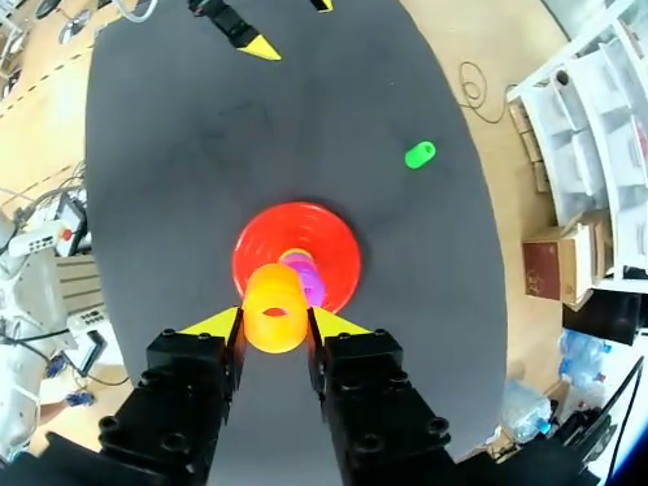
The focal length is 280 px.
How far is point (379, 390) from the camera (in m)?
0.063
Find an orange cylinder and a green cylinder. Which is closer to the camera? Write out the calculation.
Orange cylinder: at (275, 304), depth ≈ 10.7 cm
Green cylinder: at (422, 153), depth ≈ 33.8 cm
Compare the depths: 10.7 < 33.8
Closer: orange cylinder
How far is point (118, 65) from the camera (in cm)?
42.6
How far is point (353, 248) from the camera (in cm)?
35.4
